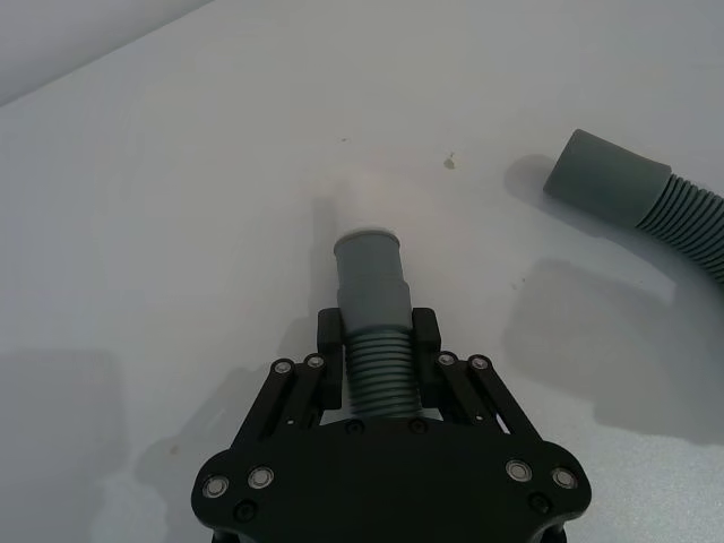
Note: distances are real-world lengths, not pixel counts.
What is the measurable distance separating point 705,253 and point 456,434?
143 millimetres

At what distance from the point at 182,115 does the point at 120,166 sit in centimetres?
3.8

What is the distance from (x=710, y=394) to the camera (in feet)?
0.58

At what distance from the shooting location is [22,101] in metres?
0.21

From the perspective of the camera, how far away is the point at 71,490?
142mm

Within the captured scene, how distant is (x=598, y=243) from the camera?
0.656 ft

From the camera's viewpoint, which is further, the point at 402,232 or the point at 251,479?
the point at 402,232

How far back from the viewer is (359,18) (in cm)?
25.0

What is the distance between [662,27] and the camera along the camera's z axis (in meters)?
0.28

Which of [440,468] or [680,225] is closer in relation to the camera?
[440,468]

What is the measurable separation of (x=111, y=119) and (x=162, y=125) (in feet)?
0.08

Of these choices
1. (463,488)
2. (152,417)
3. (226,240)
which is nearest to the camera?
(463,488)

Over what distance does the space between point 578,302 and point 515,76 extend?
5.21 inches

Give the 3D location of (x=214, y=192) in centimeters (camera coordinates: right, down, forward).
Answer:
(-6.4, -3.5, 19.4)

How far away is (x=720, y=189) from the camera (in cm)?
22.4

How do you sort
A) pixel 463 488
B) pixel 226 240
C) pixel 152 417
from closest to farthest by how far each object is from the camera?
pixel 463 488
pixel 152 417
pixel 226 240

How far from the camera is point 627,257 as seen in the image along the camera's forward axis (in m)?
0.20

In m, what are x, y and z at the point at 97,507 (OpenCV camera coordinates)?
(-0.084, 0.074, 0.140)

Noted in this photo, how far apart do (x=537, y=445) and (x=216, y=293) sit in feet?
0.41

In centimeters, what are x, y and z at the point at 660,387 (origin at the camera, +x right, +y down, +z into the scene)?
(11.9, 4.5, 17.5)

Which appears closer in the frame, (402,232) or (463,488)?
(463,488)

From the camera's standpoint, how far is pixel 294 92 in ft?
0.73

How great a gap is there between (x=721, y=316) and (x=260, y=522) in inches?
8.16
